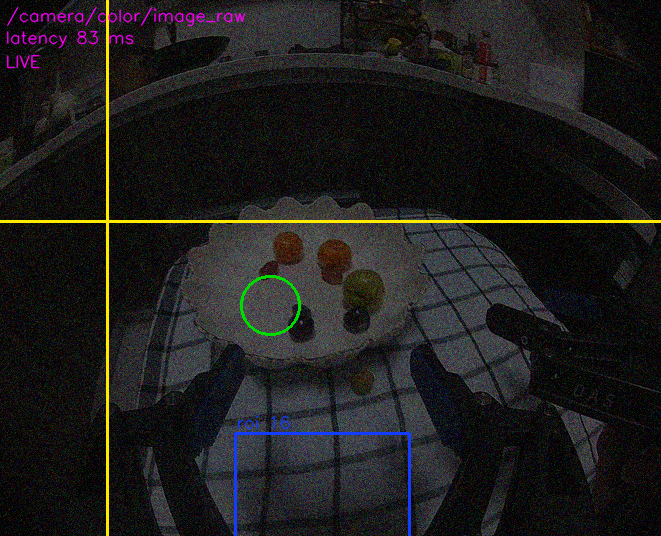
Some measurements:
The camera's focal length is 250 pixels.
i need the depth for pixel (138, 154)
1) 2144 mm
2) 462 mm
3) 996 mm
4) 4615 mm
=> 2
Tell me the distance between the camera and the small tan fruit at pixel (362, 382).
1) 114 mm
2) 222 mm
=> 2
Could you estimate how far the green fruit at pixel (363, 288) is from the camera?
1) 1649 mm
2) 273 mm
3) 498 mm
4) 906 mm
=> 2
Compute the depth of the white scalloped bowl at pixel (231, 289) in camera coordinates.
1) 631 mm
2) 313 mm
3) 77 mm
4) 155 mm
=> 2
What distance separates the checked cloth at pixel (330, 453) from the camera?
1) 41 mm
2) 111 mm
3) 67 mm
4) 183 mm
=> 4
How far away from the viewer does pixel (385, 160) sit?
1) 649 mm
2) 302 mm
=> 1
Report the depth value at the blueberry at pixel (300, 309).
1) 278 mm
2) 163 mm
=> 1
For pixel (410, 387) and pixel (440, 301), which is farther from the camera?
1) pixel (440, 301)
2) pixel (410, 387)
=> 1
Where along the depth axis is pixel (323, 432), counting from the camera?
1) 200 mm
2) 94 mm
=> 1
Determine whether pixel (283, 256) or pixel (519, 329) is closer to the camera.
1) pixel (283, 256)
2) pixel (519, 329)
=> 2
